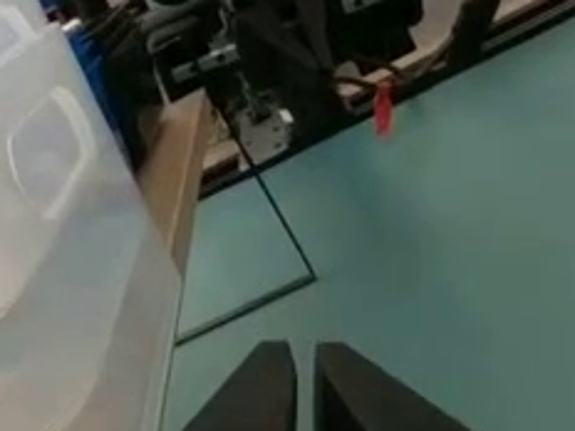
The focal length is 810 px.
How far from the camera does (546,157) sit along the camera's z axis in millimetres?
427

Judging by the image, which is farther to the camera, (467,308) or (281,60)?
(281,60)

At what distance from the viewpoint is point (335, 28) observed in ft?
1.714

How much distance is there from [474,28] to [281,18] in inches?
6.74

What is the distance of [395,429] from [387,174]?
1.384 feet

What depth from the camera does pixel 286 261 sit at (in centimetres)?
46.8

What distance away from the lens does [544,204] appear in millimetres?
395

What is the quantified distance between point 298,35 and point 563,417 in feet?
0.978

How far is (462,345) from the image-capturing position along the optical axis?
1.125ft

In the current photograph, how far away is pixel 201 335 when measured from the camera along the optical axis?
1.464 feet

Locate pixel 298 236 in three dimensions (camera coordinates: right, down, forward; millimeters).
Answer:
(6, 13, 483)

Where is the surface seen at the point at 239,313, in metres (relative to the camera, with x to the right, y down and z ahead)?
(-0.028, 0.055, 0.446)

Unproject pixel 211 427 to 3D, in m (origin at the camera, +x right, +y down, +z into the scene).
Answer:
(-0.007, 0.021, 0.077)

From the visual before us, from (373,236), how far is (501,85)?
0.482ft

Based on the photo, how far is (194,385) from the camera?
1.349ft

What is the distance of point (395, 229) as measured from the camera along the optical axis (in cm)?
44.0

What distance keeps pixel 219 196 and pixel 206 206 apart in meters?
0.012

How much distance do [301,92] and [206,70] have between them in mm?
63

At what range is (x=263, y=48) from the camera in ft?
1.653
